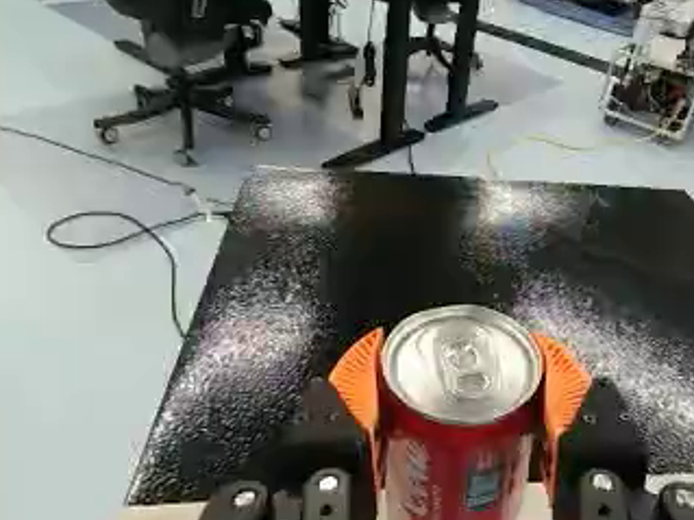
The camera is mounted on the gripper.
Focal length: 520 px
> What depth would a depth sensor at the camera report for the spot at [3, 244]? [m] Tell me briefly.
About 1.73 meters.
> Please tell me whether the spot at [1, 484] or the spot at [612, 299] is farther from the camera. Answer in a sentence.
It would be the spot at [1, 484].
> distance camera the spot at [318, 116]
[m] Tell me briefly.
Depth: 2.60 meters.
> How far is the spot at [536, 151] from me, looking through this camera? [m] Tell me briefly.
Roughly 2.41 meters.
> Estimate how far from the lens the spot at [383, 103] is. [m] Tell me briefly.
2.22 meters from the camera.
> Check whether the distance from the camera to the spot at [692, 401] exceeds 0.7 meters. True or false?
false
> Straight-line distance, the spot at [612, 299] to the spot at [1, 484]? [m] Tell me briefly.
roughly 1.20 meters
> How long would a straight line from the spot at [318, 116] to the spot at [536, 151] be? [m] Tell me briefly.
1.06 meters
